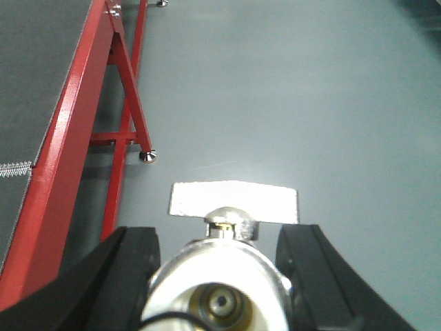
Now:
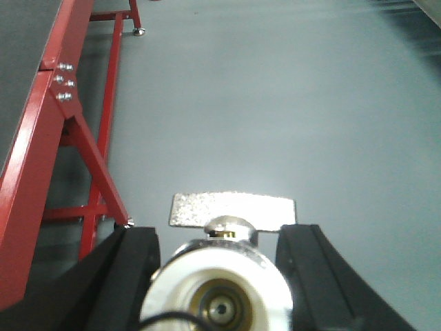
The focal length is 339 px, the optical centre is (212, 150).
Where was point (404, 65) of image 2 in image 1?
[405, 37]
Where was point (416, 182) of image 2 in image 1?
[407, 132]
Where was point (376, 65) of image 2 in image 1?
[379, 36]
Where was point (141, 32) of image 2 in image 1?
[164, 3]
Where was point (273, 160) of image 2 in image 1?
[280, 111]
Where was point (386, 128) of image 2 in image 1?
[383, 88]
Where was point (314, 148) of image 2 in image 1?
[317, 103]
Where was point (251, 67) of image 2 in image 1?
[264, 35]
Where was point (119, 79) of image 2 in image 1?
[144, 42]
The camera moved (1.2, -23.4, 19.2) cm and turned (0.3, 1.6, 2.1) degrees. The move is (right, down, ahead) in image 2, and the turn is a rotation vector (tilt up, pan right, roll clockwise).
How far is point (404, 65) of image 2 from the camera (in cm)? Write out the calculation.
In image 1: (405, 37)
Lens distortion: small
Without the rotation = (405, 37) rotated by (-0.3, -1.6, -2.1) degrees = (388, 34)
Shift in y = 34 - 65 = -31 px
Pixels from centre = 34 - 150 = -116 px
Depth = (focal length · move down - pixels from centre · move ahead) / shift = (339 · (-23.4) - (-116) · 19.2) / (-31) = (-7932.6 - (-2227.2)) / (-31) = -5705.4 / (-31) = 184.0 cm
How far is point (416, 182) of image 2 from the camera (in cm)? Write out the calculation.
In image 1: (407, 132)
Lens distortion: small
Without the rotation = (407, 132) rotated by (-0.3, -1.6, -2.1) degrees = (394, 127)
Shift in y = 127 - 182 = -55 px
Pixels from centre = 127 - 150 = -23 px
Depth = (focal length · move down - pixels from centre · move ahead) / shift = (339 · (-23.4) - (-23) · 19.2) / (-55) = (-7932.6 - (-441.6)) / (-55) = -7491 / (-55) = 136.2 cm
